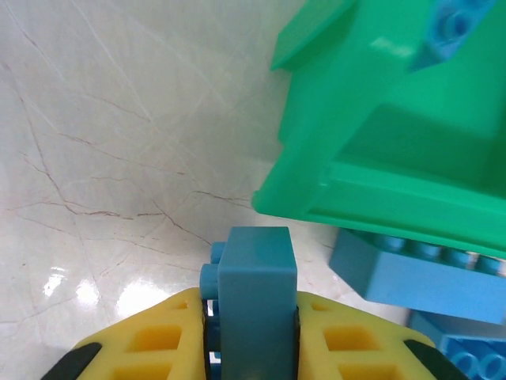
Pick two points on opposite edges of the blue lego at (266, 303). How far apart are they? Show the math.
True size ≈ 1.9 cm
Edges: (217, 303), (296, 303)
Size in the image = 296 - 217 = 79 px
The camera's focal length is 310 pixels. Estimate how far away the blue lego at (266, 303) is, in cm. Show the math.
Distance = focal length × true size / size in the image = 310 × 1.9 / 79 = 7.5 cm
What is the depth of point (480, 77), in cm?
13.6
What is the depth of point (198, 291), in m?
0.087
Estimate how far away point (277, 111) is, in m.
0.126
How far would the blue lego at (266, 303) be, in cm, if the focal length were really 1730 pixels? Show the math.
Distance = focal length × true size / size in the image = 1730 × 1.9 / 79 = 41.6 cm
